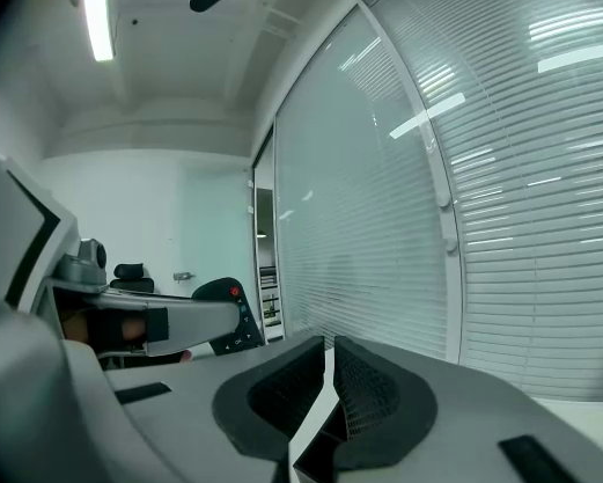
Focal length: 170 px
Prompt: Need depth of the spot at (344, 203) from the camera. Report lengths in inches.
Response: 25.0 in

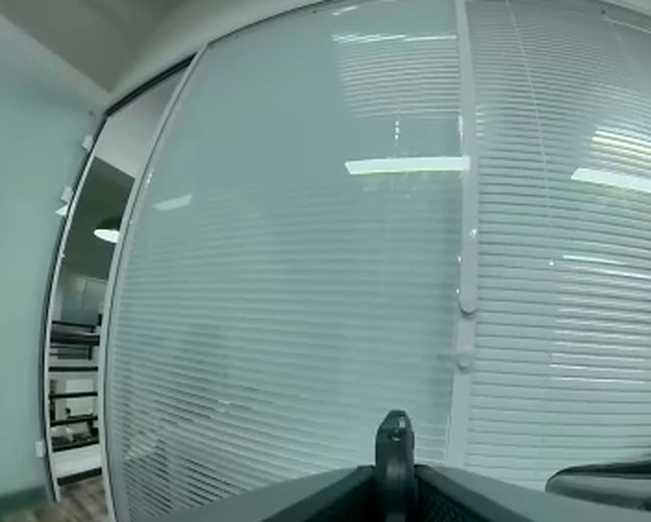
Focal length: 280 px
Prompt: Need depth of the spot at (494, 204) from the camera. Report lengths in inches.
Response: 19.7 in

